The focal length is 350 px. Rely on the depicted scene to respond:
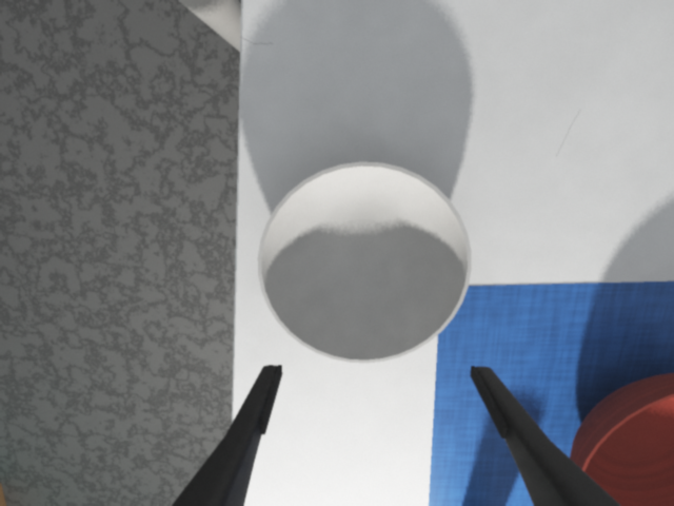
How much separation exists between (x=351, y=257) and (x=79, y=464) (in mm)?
2029

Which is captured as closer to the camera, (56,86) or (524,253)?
(524,253)

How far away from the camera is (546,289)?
31.4cm

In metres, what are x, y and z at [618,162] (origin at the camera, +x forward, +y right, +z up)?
(0.281, 0.224, 0.072)

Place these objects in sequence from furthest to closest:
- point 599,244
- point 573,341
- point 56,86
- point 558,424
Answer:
point 56,86 → point 558,424 → point 573,341 → point 599,244

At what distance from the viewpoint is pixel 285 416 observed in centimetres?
36.5

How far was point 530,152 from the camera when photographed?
11.03 inches

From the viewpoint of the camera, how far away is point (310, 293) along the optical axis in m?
0.310

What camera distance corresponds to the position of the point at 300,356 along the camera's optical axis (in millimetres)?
343

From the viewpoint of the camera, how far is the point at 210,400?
1.496m

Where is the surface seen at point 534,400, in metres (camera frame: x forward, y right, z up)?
(0.350, 0.196, -0.146)

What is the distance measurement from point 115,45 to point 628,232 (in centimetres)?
138.3

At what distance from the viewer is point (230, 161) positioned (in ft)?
3.923

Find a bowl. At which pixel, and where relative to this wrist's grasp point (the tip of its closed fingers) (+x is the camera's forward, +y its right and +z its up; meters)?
[364,263], offset (0.161, 0.008, 0.040)

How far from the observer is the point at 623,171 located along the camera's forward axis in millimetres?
283

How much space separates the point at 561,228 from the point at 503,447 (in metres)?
0.236

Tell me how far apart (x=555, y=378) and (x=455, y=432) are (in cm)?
11.2
